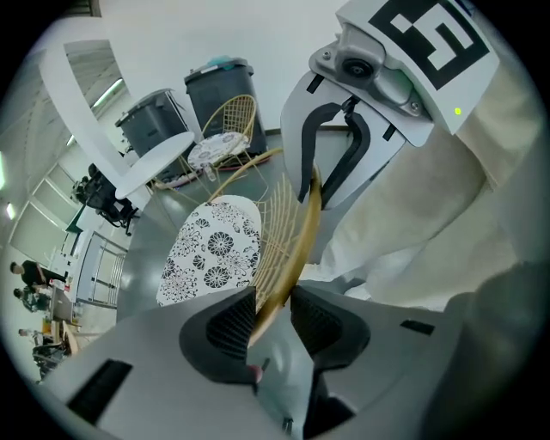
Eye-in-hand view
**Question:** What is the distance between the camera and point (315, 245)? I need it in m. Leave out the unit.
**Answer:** 0.89

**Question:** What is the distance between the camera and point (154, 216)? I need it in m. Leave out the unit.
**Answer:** 1.29

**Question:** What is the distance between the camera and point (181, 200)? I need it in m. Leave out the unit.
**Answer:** 1.37

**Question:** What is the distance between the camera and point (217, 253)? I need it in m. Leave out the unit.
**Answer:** 0.39

